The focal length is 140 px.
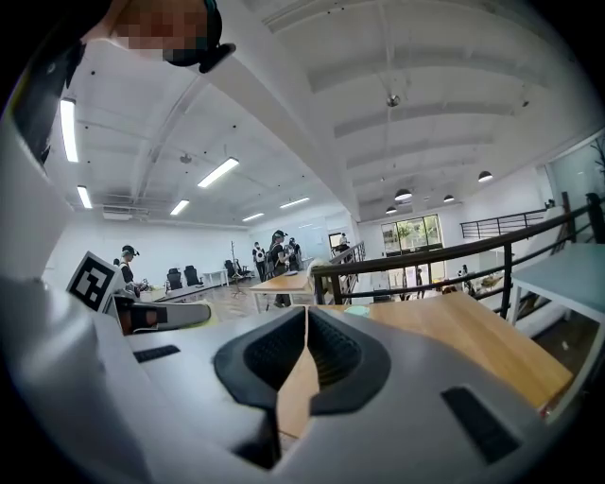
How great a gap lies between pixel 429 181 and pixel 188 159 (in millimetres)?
7007

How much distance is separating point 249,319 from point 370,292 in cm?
102.3

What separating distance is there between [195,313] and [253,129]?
3212 millimetres

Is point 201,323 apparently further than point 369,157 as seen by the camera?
No

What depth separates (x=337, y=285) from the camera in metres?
1.005

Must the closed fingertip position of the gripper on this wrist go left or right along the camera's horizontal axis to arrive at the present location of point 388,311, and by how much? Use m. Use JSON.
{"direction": "right", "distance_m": 0.458}

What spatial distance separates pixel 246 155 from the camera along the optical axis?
2.989 m

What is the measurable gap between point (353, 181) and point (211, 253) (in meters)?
6.110

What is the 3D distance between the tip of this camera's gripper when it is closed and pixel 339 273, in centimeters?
94.1

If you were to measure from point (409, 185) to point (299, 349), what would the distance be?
20.947ft

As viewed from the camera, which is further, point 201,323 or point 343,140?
point 343,140

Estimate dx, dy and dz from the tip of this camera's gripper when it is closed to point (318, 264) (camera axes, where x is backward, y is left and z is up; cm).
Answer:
(-100.5, -9.6, -15.7)

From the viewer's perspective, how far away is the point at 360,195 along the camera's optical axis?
17.758 ft

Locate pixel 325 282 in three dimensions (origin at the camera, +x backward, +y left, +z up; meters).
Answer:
(-1.178, -0.160, -0.380)

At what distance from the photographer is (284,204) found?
5003mm

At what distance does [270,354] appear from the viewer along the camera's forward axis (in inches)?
2.67

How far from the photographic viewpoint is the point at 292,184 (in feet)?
16.467

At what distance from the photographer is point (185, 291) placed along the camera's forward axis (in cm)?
177.2

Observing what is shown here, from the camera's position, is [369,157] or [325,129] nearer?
[325,129]

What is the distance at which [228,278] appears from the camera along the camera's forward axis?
5210 mm

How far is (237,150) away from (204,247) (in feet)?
13.340

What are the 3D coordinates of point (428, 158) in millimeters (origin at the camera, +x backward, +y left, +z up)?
(-3245, -3749, 2444)

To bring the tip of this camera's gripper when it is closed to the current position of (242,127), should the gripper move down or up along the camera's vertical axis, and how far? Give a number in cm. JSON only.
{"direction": "up", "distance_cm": 214.6}

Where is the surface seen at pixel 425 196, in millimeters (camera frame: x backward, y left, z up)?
(-4686, -4835, 1687)

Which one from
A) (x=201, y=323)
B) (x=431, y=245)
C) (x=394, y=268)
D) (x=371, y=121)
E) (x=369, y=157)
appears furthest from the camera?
(x=431, y=245)

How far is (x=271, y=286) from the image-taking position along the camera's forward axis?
1679mm

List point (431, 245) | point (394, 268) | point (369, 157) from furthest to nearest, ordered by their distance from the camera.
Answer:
1. point (431, 245)
2. point (369, 157)
3. point (394, 268)
